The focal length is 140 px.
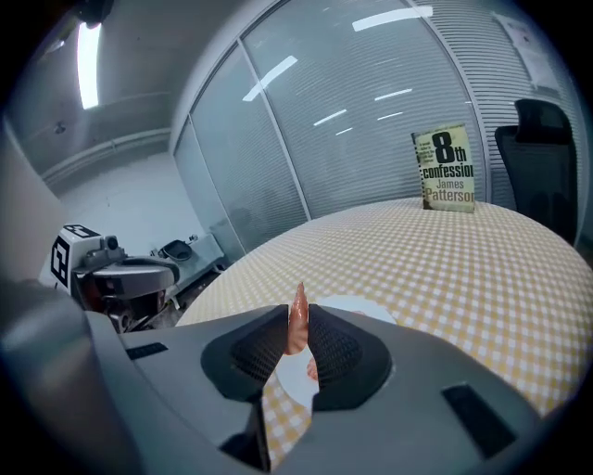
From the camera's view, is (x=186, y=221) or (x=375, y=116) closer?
(x=375, y=116)

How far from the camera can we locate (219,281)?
17.05 inches

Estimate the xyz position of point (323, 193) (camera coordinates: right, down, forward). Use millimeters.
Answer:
(163, -267, 846)

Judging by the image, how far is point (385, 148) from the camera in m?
0.554

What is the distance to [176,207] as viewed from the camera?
1867 mm

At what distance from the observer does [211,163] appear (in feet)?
4.152

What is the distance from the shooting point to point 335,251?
358mm

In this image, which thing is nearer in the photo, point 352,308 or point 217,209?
point 352,308

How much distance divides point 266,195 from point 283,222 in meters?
0.260

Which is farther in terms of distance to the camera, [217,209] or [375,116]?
[217,209]

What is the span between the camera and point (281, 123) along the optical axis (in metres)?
0.755

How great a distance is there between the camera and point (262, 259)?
48.5 centimetres

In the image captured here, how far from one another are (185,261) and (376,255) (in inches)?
89.89

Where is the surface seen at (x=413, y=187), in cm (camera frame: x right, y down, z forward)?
(57.8, -24.1, 56.0)

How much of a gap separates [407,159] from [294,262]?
2.316ft

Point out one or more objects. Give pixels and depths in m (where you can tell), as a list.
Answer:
- paperback book (447, 171)
- shrimp (297, 315): 0.105 m

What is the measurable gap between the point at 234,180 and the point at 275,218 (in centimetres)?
55.2

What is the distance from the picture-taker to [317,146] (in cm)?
72.6
